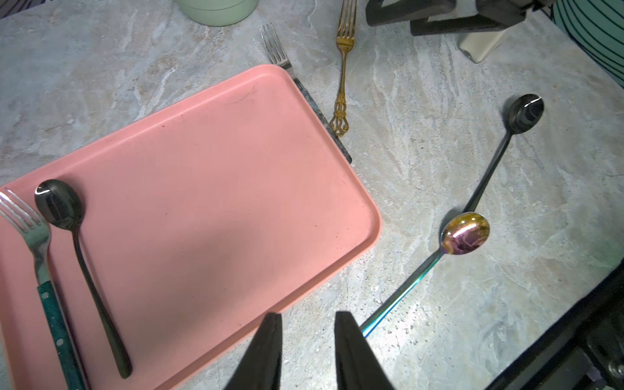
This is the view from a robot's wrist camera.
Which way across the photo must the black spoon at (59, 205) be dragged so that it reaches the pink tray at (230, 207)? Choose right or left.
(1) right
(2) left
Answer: (1) right
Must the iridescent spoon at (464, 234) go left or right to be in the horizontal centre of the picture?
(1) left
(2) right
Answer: (1) left
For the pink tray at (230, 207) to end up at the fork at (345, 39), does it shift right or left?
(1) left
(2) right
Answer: (2) right
